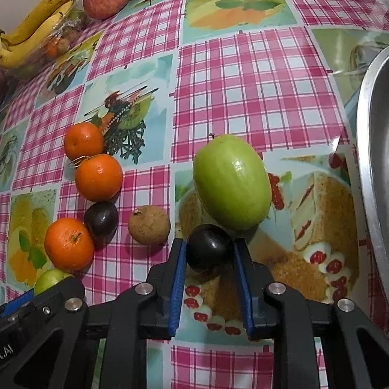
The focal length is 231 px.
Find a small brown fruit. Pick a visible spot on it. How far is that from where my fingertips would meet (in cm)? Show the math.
Where the fingertips would meet: at (208, 249), depth ≈ 12.9 cm
Small brown fruit: at (148, 224), depth ≈ 12.7 cm
Forward = object depth − fingertip depth = 12.7 − 12.9 = -0.2 cm
Right of the fingertips ≈ -3.4 cm
Down from the fingertips ≈ -1.5 cm
Straight-line distance = √(forward² + right² + down²) = √((-0.2)² + (-3.4)² + (-1.5)²) = 3.7 cm
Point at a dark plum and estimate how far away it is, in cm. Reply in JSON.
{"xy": [100, 218], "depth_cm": 14.2}
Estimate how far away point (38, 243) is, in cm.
18.3
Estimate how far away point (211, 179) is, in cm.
10.9
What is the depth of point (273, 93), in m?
0.149
